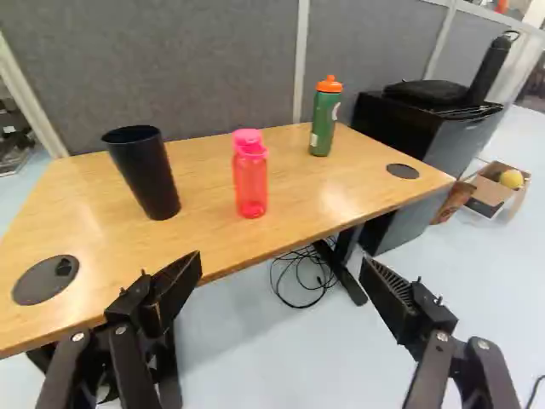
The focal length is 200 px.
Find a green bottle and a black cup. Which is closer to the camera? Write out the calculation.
Green bottle: pixel (324, 121), depth ≈ 60.1 cm
Black cup: pixel (147, 174), depth ≈ 34.7 cm
Compare the depths: 34.7 < 60.1
Closer to the camera: black cup
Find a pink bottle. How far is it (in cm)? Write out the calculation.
Location: (250, 177)
Endpoints: (249, 129), (249, 218)
Apparent size = 218 − 129 = 89 px
True size ≈ 17.5 cm
Depth = focal length × true size / apparent size = 200 × 17.5 / 89 = 39.3 cm
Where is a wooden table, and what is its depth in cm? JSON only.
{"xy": [294, 216], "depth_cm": 44.7}
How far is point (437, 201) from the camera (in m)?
1.17
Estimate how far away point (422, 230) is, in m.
1.36
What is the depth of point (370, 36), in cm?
86.5
